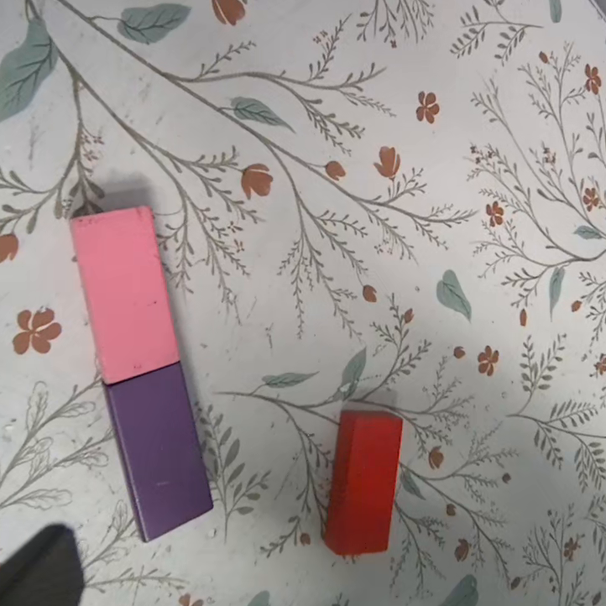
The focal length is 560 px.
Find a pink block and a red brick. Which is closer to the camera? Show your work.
Pink block: pixel (122, 295), depth ≈ 21.4 cm
Red brick: pixel (362, 482), depth ≈ 26.7 cm
Depths: 21.4 < 26.7
Answer: pink block
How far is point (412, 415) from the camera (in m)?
0.30
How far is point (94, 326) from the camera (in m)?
0.21
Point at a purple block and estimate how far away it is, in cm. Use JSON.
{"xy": [158, 452], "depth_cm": 21.9}
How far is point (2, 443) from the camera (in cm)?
20.6
